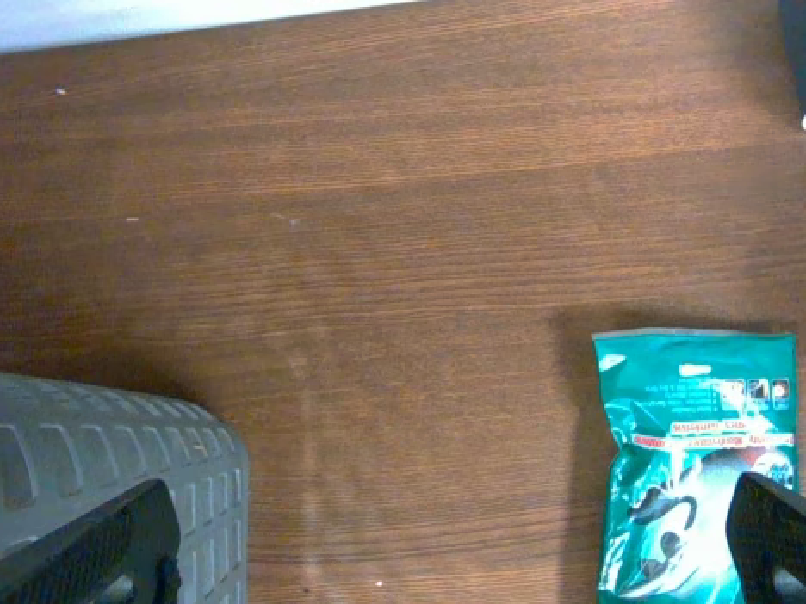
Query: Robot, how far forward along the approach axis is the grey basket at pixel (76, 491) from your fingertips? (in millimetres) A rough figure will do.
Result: The grey basket at pixel (76, 491) is 76 millimetres ahead.
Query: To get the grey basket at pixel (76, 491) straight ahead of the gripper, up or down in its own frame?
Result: For pointing at the grey basket at pixel (76, 491), the required vertical shift in the gripper's frame is down.
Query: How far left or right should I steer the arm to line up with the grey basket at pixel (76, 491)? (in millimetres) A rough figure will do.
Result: Roughly 134 millimetres to the left for the grey basket at pixel (76, 491).
